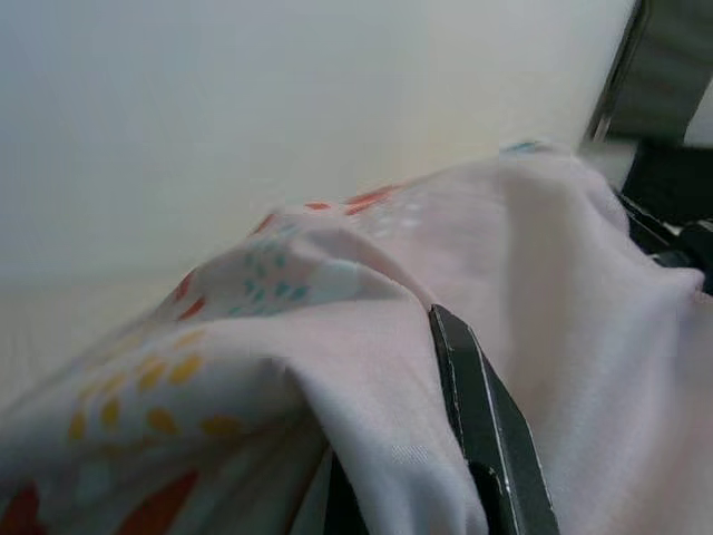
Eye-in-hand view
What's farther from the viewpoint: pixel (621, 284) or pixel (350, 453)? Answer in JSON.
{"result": "pixel (621, 284)"}
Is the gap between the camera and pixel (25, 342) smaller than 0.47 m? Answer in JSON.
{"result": false}
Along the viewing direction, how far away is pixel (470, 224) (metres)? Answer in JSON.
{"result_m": 0.157}
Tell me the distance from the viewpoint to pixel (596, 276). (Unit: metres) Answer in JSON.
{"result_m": 0.120}
